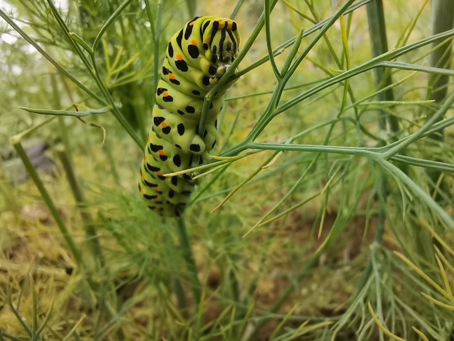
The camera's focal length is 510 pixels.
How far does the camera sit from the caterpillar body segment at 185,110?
Close to 9.3 cm.
